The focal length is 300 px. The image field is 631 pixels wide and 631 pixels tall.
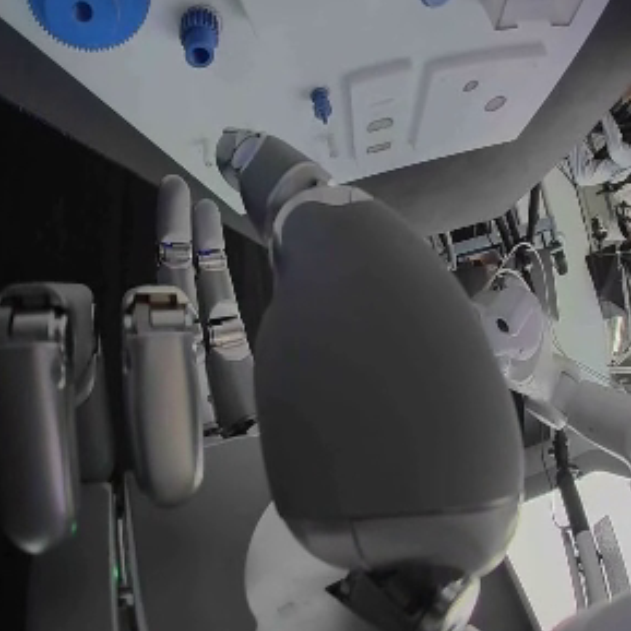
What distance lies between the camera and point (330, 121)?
0.745 feet

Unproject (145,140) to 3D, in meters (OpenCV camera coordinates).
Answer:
(-0.135, -0.110, 0.189)

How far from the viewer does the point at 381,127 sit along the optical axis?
0.237 m

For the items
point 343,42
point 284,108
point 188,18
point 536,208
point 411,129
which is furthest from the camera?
point 536,208

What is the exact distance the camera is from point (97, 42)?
0.085 meters

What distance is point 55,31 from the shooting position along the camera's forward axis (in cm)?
7.0

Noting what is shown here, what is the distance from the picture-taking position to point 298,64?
0.525 ft

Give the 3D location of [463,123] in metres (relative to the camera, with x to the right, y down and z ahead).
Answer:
(0.157, -0.150, 0.254)

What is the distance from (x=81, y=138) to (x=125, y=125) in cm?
4.0

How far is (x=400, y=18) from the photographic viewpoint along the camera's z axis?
13.7 cm

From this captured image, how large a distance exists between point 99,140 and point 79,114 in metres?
0.032

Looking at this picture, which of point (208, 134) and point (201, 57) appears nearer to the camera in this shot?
point (201, 57)

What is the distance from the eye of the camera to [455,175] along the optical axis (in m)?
0.409

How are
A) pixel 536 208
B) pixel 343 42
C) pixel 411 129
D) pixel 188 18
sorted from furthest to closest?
pixel 536 208 → pixel 411 129 → pixel 343 42 → pixel 188 18

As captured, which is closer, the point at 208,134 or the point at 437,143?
the point at 208,134

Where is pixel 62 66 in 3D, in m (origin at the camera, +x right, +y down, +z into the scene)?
(-0.141, -0.109, 0.098)

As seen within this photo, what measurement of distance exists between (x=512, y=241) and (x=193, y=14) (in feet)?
3.301

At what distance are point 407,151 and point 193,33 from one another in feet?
0.838

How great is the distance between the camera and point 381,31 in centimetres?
14.5

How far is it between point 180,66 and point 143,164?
0.366 ft

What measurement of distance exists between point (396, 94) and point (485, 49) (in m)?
0.080

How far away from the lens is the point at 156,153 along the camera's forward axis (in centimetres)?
20.9

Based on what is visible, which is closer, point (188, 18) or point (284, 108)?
point (188, 18)
